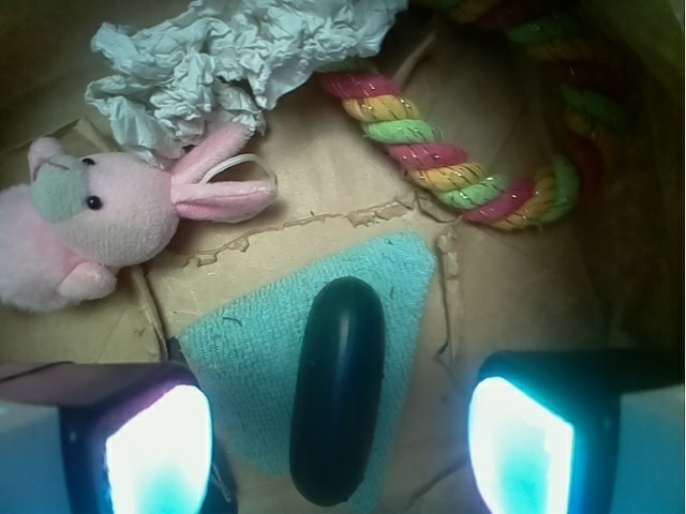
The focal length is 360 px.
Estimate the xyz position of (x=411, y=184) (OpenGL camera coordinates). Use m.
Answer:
(0.033, 0.030, -0.135)

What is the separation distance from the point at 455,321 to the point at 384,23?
0.104 meters

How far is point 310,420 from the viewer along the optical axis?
4.13 inches

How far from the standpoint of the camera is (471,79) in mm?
132

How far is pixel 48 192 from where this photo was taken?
0.098 metres

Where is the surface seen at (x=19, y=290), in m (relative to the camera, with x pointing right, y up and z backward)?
(-0.098, -0.009, -0.106)

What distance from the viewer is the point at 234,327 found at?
0.429 feet

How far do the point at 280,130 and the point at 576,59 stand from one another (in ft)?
0.347

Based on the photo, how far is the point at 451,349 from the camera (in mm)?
131

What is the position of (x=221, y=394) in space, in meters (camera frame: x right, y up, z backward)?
(-0.038, -0.049, -0.128)

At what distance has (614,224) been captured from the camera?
0.404 ft

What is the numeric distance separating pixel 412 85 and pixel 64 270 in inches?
5.41

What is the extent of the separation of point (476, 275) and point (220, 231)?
0.099 meters

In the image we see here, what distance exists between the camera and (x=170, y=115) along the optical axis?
10.9cm

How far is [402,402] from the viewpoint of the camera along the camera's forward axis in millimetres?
129

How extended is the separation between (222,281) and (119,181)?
50 mm

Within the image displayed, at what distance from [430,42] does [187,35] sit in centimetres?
8.8

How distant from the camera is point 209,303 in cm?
13.5
